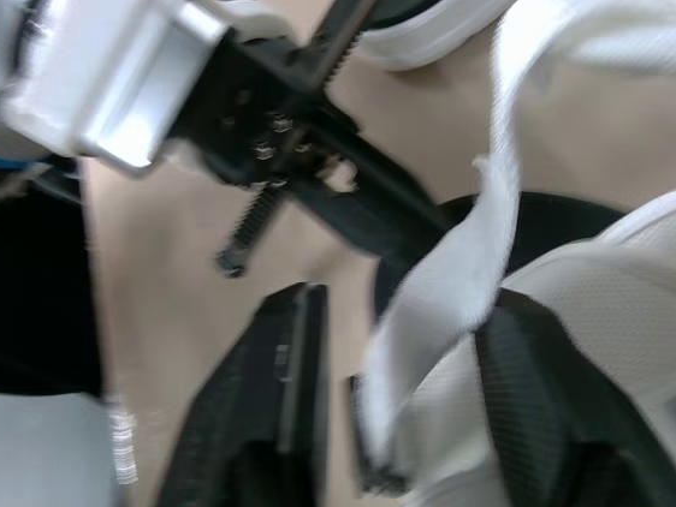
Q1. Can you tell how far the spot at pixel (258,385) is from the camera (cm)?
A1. Looks like 6.3 cm.

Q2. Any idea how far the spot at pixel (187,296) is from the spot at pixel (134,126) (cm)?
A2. About 16.5 cm.

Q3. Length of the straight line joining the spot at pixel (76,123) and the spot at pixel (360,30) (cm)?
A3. The distance is about 8.8 cm.

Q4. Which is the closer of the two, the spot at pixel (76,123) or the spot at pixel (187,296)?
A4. The spot at pixel (76,123) is the nearer one.

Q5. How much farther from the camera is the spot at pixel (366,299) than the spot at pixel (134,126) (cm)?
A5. The spot at pixel (366,299) is 9.5 cm farther back.

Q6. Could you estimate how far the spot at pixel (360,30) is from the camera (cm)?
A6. Roughly 14.5 cm.

